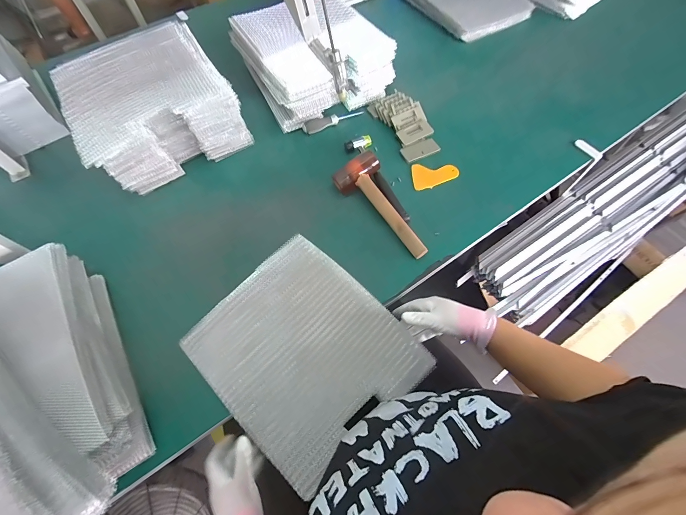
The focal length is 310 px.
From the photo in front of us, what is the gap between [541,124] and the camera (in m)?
0.756

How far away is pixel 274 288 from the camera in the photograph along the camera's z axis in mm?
550

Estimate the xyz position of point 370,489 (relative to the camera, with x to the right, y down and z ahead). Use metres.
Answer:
(0.024, 0.205, 0.276)

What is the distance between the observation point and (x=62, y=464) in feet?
1.108

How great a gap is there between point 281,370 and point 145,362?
0.282 meters

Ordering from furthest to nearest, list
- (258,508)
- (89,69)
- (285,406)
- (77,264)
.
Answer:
(89,69)
(77,264)
(285,406)
(258,508)

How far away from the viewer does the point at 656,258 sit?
3.142 ft

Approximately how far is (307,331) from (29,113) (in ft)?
2.614

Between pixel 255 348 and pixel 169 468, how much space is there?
2.310ft

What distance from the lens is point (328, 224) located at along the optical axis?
0.744 m

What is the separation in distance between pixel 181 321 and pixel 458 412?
562 mm

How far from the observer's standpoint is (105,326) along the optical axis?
0.505m

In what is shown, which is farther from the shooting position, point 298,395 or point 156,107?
point 156,107

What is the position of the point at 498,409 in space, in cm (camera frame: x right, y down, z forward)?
(14.2, 13.8, 28.5)

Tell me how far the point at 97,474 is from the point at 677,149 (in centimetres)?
134.0

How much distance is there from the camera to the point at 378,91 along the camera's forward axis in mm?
781

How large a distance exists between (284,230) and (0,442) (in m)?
0.544

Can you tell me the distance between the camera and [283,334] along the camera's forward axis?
0.516m

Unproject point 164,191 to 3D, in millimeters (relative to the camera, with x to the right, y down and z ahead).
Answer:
(-390, -145, 684)

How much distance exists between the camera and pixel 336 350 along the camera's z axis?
1.684 feet

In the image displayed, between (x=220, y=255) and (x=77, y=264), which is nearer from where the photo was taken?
(x=77, y=264)

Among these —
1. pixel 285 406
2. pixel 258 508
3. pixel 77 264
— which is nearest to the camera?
pixel 258 508

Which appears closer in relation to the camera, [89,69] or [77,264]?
[77,264]
